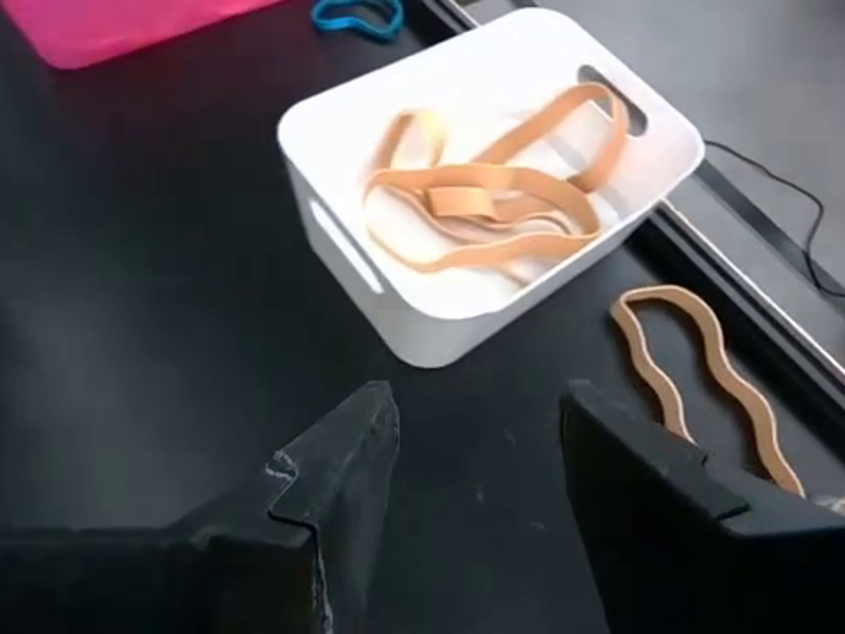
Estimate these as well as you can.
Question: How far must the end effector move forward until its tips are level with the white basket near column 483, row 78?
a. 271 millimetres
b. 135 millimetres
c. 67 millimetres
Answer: a.

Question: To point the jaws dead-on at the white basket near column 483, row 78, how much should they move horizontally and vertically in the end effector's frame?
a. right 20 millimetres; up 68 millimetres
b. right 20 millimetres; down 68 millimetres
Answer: a.

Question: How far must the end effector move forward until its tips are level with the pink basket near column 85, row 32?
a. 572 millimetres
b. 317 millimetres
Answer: b.

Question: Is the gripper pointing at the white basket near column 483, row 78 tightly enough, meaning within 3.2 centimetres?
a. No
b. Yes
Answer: a.

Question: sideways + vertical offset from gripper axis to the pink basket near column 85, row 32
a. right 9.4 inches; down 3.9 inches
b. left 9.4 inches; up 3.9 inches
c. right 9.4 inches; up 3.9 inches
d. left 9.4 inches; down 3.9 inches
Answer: b.

